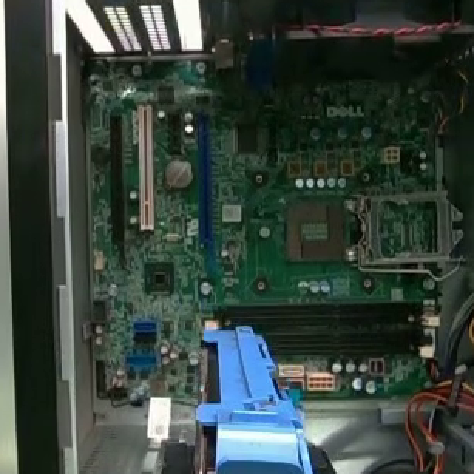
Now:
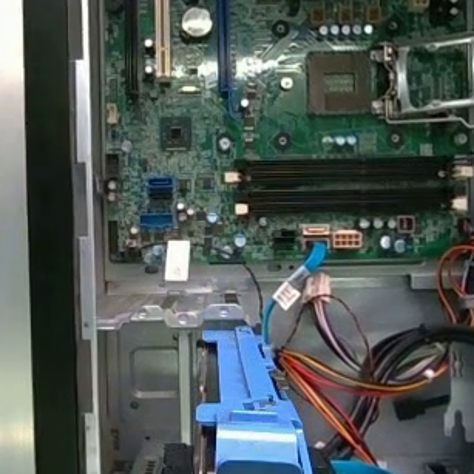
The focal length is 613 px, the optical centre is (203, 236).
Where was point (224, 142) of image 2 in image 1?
[205, 287]
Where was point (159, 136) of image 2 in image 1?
[144, 280]
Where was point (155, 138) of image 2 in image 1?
[139, 282]
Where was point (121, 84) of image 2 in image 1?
[107, 230]
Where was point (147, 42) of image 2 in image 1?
[132, 192]
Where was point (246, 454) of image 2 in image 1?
moved
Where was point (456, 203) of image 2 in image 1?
[423, 351]
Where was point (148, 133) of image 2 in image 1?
[133, 277]
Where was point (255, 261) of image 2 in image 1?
hidden
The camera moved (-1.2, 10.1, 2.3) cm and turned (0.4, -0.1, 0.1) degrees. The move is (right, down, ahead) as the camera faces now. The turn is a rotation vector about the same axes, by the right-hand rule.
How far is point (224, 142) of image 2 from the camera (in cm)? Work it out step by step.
Match in image 1: (205, 287)
Lens distortion: small
Without the rotation = (205, 287) rotated by (-0.4, 0.1, -0.1) degrees = (206, 291)
Shift in y = 291 − 142 = 149 px
Pixels from centre = 291 − 236 = 55 px
Depth = (focal length × move down − pixels from centre × move ahead) / shift = (613 × 10.1 − 55 × 2.3) / 149 = (6191.3 − 126.5) / 149 = 6064.8 / 149 = 40.7 cm
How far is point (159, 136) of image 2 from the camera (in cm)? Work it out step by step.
Match in image 1: (144, 280)
Lens distortion: small
Without the rotation = (144, 280) rotated by (-0.4, 0.1, -0.1) degrees = (145, 284)
Shift in y = 284 − 136 = 148 px
Pixels from centre = 284 − 236 = 48 px
Depth = (focal length × move down − pixels from centre × move ahead) / shift = (613 × 10.1 − 48 × 2.3) / 148 = (6191.3 − 110.4) / 148 = 6080.9 / 148 = 41.1 cm
